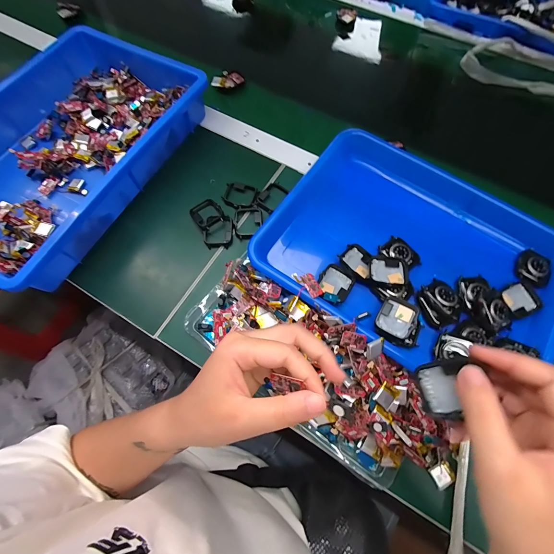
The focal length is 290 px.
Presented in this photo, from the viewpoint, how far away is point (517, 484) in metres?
0.152

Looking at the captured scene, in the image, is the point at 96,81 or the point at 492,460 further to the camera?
the point at 96,81

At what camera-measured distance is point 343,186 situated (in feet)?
1.267

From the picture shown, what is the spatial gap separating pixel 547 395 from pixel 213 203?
0.371 metres

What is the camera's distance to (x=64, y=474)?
0.254m

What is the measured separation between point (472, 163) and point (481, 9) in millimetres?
1516

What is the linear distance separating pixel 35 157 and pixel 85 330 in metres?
0.676

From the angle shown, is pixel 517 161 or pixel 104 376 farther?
pixel 517 161

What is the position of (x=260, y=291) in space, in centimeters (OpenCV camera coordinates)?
(-1.7, 1.6, 30.3)

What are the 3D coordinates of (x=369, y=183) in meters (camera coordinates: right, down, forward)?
(0.129, -0.130, 0.396)

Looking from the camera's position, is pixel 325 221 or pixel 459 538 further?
pixel 325 221

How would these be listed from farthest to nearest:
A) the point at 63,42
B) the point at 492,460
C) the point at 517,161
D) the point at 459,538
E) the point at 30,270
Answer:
1. the point at 517,161
2. the point at 63,42
3. the point at 30,270
4. the point at 459,538
5. the point at 492,460

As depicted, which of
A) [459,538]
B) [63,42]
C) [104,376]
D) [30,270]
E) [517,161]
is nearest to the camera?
[459,538]

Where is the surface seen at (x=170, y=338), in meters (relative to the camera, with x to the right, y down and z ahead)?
(-0.124, 0.072, 0.333)

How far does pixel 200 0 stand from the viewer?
3.810 ft

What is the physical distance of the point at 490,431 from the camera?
16.3 cm

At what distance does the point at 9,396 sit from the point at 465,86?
2.397m

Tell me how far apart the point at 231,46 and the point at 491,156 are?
1584 millimetres

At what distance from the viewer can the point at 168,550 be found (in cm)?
20.3

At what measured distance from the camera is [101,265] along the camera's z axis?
0.389 meters

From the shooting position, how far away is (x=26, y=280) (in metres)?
0.299

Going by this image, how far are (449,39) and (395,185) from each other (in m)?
0.389

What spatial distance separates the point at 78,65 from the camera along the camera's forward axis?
43.8 centimetres
